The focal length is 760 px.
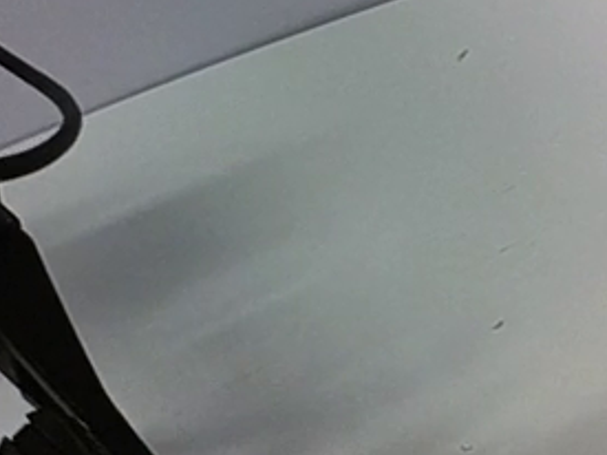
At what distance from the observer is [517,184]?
45.2 centimetres

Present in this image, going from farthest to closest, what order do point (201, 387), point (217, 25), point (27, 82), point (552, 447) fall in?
point (217, 25) → point (27, 82) → point (201, 387) → point (552, 447)

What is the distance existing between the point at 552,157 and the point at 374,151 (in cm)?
11.5

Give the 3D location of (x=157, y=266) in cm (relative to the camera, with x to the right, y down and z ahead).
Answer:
(-8.4, 2.3, 43.4)

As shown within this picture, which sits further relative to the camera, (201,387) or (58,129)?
(58,129)

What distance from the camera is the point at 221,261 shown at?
0.433 meters

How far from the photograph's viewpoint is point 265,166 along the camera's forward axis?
0.479 meters

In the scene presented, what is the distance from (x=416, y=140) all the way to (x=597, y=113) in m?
0.128

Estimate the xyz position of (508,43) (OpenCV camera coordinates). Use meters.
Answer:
(0.154, -0.138, 0.543)

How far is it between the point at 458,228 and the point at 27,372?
30.8 centimetres

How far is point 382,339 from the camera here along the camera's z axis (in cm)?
39.0

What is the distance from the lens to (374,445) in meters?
0.352

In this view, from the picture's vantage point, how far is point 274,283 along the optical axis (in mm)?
420

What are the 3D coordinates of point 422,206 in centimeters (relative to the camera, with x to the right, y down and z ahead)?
(7.1, -1.2, 44.7)

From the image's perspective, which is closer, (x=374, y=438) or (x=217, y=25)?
(x=374, y=438)

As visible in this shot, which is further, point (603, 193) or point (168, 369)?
point (603, 193)

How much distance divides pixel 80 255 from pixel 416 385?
21.2cm

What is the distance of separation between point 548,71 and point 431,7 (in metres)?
0.115

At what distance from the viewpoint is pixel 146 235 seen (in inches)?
17.75

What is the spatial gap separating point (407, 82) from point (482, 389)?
24.1cm

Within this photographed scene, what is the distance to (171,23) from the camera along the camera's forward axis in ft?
1.700

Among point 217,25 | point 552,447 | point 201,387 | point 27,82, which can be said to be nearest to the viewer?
point 552,447

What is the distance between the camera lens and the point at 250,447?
35.7 centimetres
